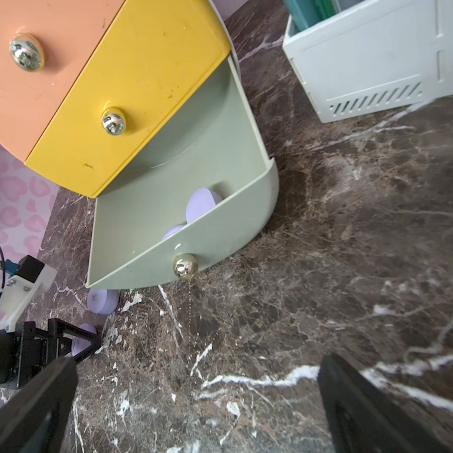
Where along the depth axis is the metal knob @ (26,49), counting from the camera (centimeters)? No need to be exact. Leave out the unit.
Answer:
18
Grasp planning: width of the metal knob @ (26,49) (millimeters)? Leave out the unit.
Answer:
21
